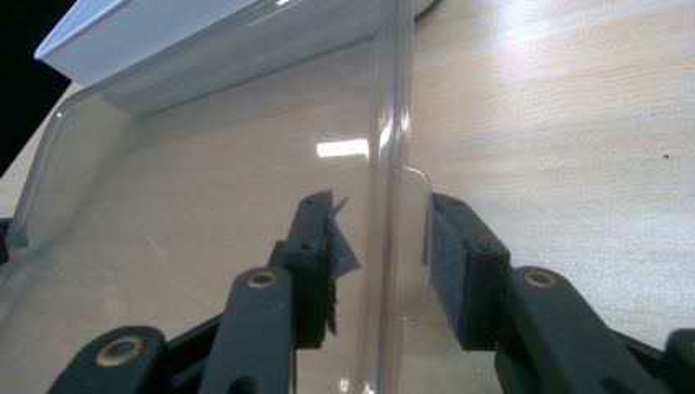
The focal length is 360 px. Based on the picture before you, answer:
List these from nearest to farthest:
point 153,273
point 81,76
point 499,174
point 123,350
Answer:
1. point 123,350
2. point 499,174
3. point 153,273
4. point 81,76

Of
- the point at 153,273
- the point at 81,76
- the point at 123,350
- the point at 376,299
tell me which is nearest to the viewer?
the point at 123,350

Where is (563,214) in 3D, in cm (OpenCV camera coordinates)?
(7.1, 0.6, 11.6)

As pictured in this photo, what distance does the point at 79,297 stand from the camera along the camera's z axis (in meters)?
0.228

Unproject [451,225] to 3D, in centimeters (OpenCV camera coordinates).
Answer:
(2.4, 0.7, 8.0)

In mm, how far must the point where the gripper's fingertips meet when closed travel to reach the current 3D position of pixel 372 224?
21

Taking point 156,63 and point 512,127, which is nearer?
point 512,127

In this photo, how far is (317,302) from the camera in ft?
0.246

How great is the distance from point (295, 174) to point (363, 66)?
6.7 centimetres

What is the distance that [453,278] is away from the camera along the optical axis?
0.077m

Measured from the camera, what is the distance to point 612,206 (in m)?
0.110

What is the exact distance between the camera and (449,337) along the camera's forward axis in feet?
0.353

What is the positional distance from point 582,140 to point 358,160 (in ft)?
0.284

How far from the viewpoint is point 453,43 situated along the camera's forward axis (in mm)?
178

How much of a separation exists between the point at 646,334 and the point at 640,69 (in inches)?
3.65

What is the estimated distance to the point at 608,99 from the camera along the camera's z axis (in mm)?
127

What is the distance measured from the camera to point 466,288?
71 millimetres

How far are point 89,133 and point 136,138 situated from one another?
0.316 ft

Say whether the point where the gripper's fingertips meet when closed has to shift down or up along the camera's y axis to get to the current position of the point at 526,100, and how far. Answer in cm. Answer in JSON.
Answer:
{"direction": "up", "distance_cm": 4.5}

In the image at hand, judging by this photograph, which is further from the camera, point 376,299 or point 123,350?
point 376,299

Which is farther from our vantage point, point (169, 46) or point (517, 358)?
point (169, 46)

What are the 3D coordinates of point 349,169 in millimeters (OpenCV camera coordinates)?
(1, -12, 162)

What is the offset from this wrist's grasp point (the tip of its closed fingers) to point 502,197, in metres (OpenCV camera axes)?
(0.047, -0.006, 0.016)

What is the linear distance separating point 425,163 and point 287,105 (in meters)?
0.095

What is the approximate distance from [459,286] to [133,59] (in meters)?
0.261

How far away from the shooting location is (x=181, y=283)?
18.5 cm

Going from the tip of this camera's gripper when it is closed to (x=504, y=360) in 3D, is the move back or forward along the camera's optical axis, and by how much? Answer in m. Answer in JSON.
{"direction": "back", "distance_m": 0.048}
